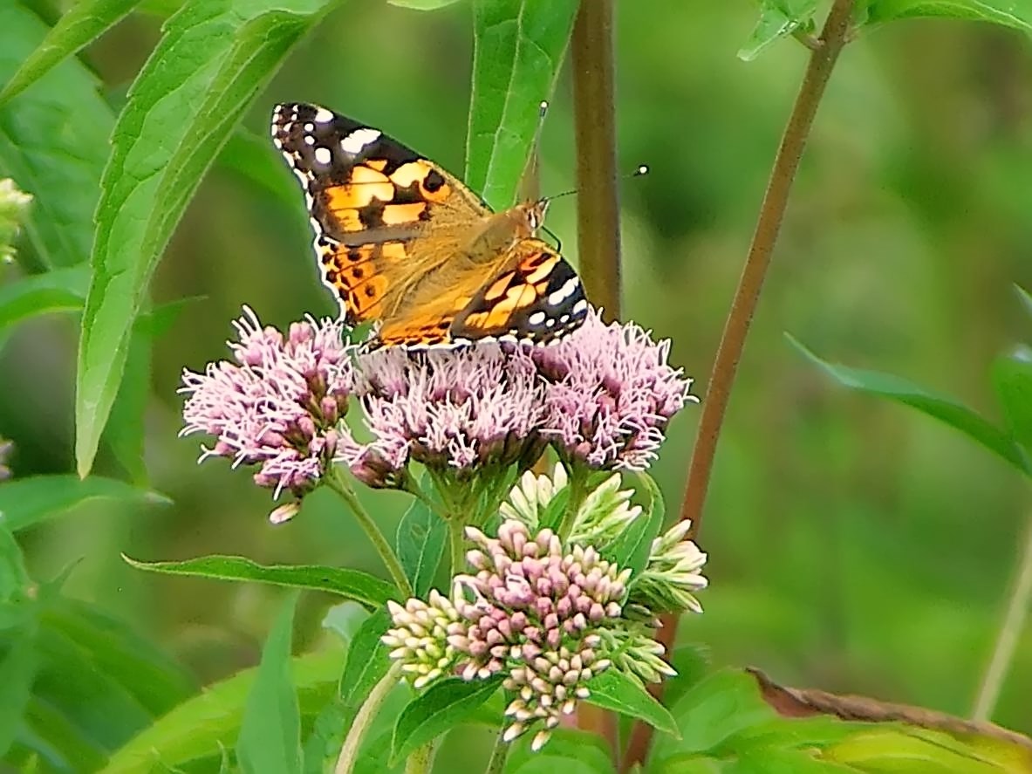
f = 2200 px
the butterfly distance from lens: 0.38m
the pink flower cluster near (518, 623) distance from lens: 0.30m
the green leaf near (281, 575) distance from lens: 0.30m
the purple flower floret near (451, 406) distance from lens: 0.32m
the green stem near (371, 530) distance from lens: 0.31m
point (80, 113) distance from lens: 0.37m
